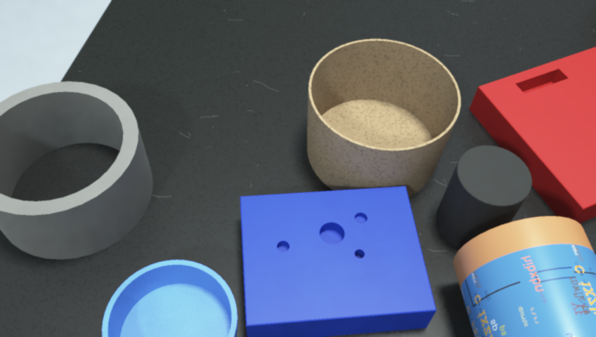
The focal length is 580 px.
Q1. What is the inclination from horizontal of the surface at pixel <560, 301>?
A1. approx. 10 deg

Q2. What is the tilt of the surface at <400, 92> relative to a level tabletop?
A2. approx. 88 deg

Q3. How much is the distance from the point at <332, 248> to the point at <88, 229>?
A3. approx. 13 cm

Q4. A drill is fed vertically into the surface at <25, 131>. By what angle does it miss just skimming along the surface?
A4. approx. 0 deg

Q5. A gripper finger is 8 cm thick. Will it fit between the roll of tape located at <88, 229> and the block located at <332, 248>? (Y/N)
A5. N

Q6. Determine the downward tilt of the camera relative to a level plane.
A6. approx. 54 deg

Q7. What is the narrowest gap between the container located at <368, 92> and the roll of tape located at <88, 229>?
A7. approx. 10 cm

